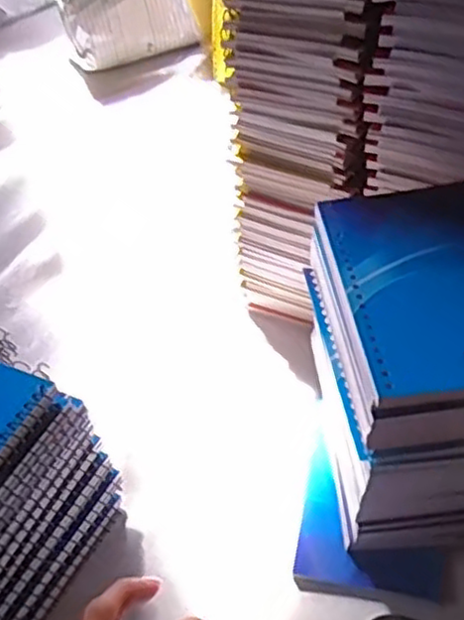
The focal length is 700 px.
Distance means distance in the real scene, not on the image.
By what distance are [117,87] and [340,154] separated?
1.566ft

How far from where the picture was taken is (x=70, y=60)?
0.850m

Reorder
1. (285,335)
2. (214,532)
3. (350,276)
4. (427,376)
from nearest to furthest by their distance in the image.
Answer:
(427,376) < (350,276) < (285,335) < (214,532)

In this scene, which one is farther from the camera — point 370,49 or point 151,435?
point 151,435

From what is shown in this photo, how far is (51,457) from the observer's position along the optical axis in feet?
1.220

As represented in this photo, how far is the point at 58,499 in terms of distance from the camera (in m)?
0.388

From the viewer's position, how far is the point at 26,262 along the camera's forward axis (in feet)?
2.038

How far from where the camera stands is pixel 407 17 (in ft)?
1.095

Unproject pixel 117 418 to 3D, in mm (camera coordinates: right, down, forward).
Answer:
(-95, 89, 587)

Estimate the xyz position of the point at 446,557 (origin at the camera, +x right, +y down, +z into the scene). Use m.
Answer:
(0.119, 0.136, 0.396)

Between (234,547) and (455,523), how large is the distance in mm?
272

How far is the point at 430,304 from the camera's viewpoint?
1.024 feet

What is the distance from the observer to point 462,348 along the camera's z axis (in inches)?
11.57

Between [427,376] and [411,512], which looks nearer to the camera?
[427,376]

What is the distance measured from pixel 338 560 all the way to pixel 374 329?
166mm

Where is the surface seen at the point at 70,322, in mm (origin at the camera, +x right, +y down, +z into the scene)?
(-132, 10, 577)

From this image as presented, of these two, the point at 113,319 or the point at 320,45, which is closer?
the point at 320,45

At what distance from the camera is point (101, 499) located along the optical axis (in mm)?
415

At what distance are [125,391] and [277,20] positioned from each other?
1.106 ft

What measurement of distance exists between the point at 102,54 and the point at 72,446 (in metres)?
0.555

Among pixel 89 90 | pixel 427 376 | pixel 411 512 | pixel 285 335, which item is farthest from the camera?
pixel 89 90

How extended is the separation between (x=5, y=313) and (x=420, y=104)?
35.3cm

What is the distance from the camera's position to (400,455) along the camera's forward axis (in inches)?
12.68
